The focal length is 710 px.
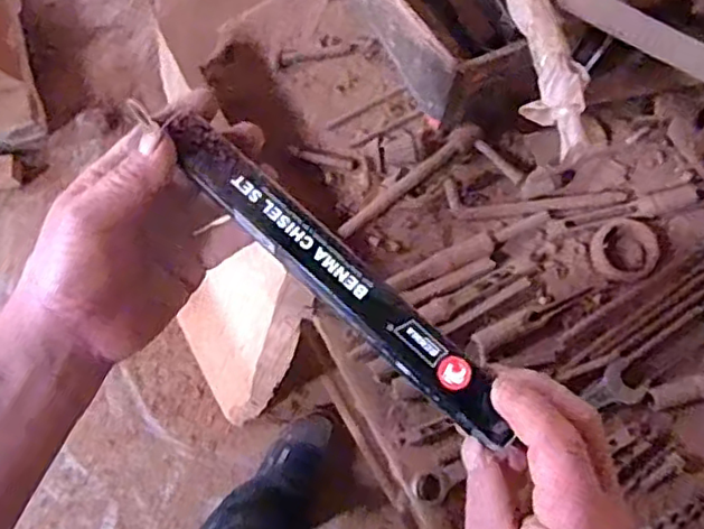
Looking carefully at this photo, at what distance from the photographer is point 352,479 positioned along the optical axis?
4.119 ft

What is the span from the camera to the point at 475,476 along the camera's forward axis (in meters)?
0.33

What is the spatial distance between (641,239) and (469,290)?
15.9 cm

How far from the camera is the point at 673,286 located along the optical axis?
2.004 ft

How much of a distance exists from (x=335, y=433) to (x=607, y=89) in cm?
82.1

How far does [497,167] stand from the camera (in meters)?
0.63

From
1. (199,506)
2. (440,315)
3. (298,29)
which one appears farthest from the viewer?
(199,506)

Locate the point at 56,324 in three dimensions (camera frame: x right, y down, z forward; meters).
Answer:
(-0.144, 0.029, 0.342)

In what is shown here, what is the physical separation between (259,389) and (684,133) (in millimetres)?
557

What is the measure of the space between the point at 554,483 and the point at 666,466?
33.8cm

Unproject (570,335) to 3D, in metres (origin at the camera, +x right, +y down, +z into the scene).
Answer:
(0.183, 0.060, 0.597)

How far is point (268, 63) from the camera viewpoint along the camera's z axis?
0.66m

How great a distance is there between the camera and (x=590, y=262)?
2.024 ft

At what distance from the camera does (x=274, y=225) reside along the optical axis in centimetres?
34.5

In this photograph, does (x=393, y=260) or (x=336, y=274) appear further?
(x=393, y=260)

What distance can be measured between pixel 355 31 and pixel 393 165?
14.2 centimetres

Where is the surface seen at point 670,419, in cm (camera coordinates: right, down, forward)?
(26.5, 12.8, 59.2)

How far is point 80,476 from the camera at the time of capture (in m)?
1.27

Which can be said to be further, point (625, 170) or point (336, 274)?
point (625, 170)

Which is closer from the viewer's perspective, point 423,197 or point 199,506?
point 423,197

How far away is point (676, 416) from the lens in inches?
23.24

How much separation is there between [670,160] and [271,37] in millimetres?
385

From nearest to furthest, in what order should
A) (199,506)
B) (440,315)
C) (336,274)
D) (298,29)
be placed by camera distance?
(336,274) → (440,315) → (298,29) → (199,506)
